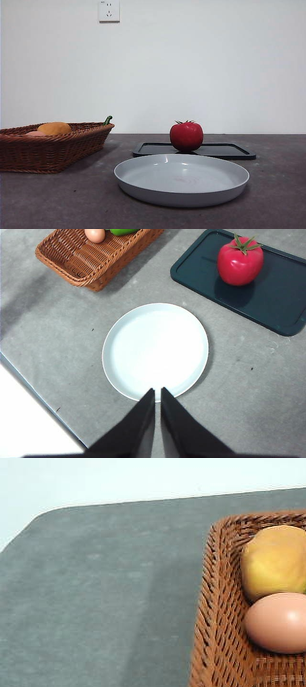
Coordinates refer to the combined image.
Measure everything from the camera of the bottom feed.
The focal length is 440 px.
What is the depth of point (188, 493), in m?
0.70
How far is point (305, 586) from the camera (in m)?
0.34
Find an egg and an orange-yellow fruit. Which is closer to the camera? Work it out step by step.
Egg: pixel (288, 621), depth ≈ 29.8 cm
Orange-yellow fruit: pixel (279, 560), depth ≈ 33.9 cm
Depths: 29.8 < 33.9
Answer: egg
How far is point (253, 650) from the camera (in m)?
0.32
